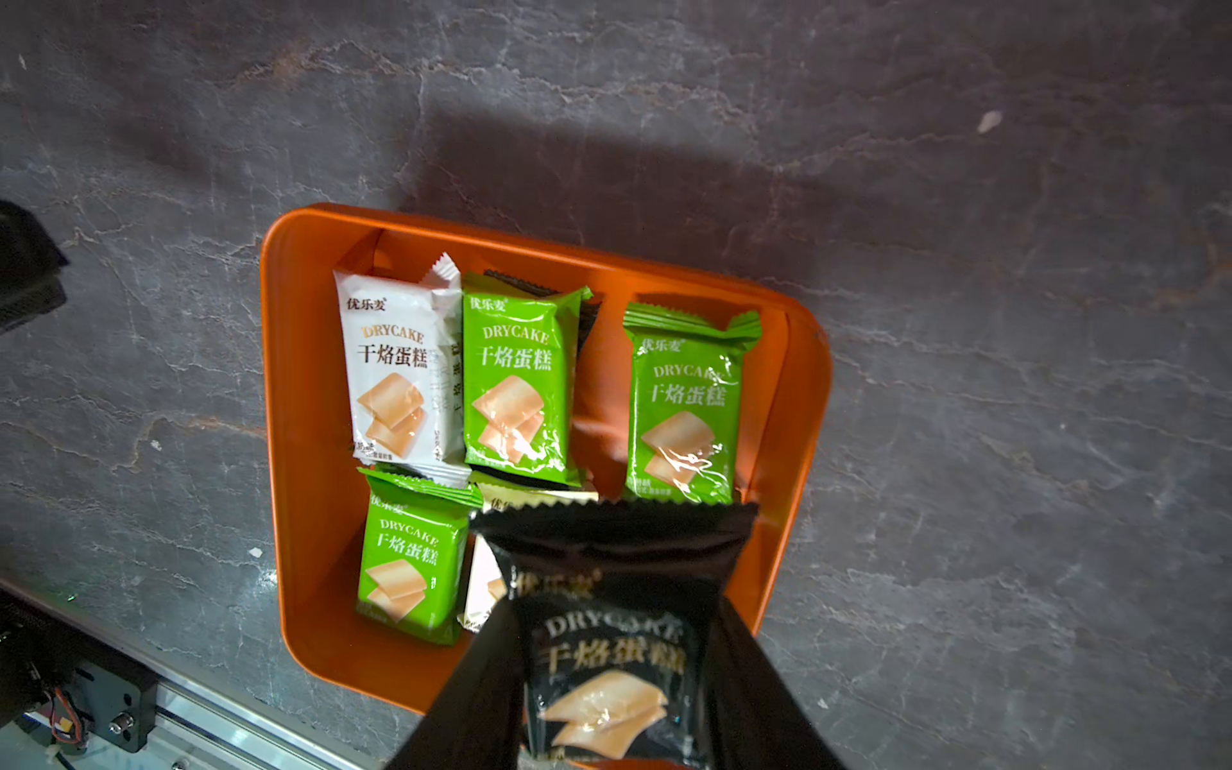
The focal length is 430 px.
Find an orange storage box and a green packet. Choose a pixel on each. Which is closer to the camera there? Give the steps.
Orange storage box: pixel (357, 653), depth ≈ 19.8 cm
Green packet: pixel (520, 330), depth ≈ 16.7 cm
Comparison: 16.7 < 19.8
Answer: green packet
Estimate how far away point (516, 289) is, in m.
0.174
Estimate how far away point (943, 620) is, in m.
0.197
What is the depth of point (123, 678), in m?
0.299
